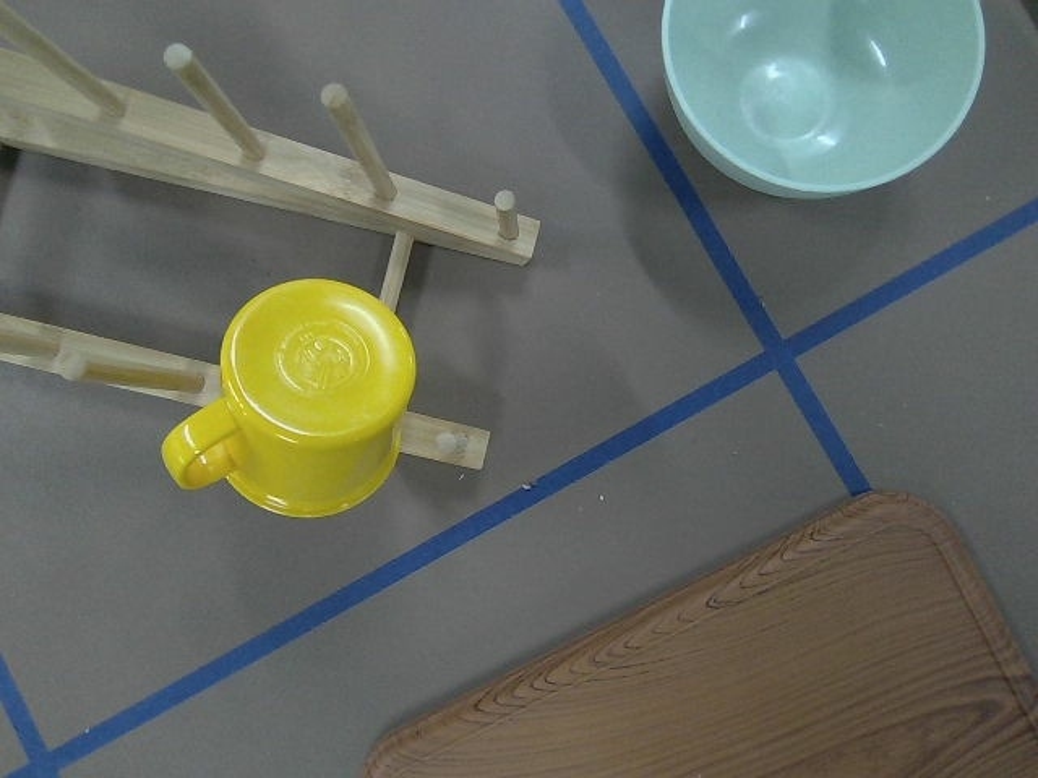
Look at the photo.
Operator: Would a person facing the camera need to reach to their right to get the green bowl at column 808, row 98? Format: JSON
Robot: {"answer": "no"}
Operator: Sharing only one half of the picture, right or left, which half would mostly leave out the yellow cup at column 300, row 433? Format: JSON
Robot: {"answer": "right"}
